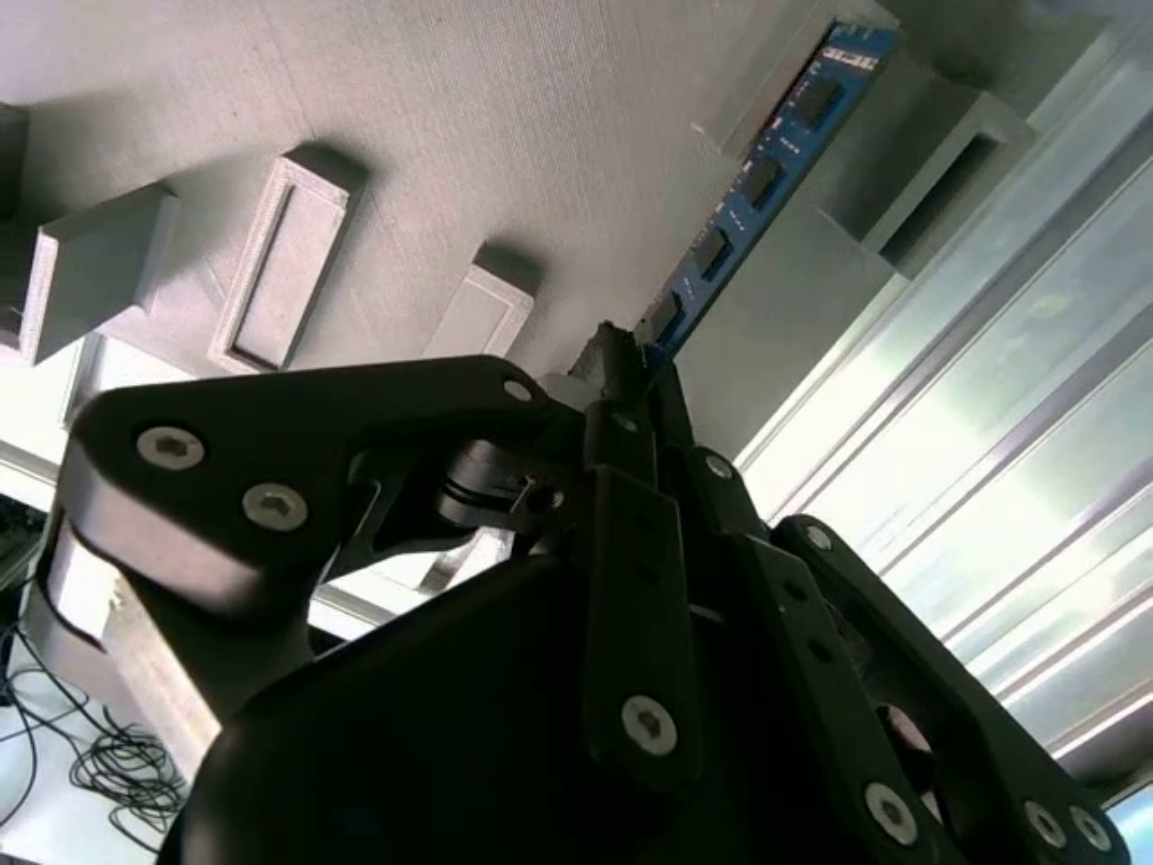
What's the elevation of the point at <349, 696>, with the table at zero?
5.2 inches.
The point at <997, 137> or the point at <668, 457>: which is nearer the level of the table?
The point at <997, 137>.
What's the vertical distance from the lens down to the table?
6.8 inches.
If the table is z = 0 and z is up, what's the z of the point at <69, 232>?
1.2 inches.
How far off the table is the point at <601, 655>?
4.9 inches.
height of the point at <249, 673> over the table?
5.0 inches.
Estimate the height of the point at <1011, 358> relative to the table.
0.0 inches.
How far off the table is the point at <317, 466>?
4.1 inches.
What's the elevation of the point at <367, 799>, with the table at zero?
5.5 inches.
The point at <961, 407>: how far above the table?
0.0 inches.
